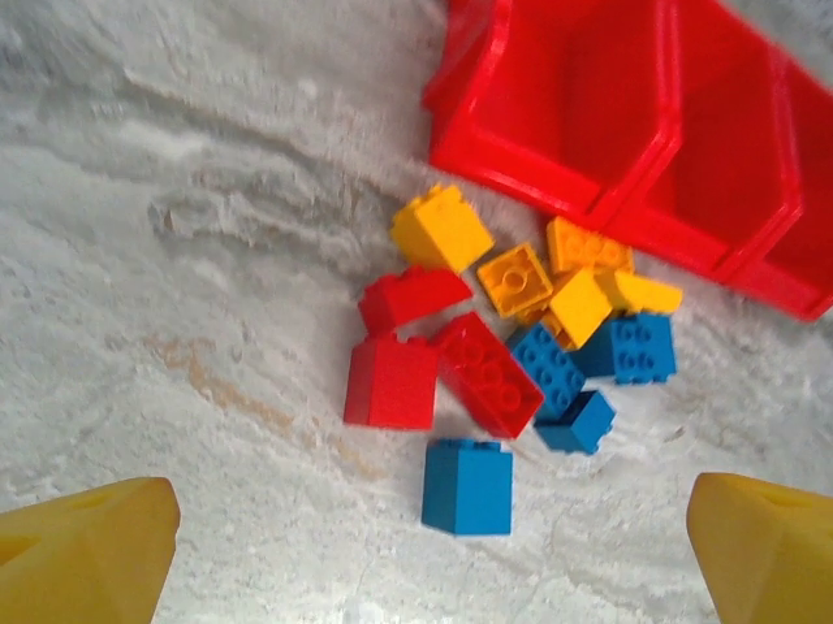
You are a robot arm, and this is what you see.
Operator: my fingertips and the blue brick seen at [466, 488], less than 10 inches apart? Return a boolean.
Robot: true
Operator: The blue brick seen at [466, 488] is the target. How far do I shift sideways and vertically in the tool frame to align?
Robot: right: 0.7 inches / down: 4.0 inches
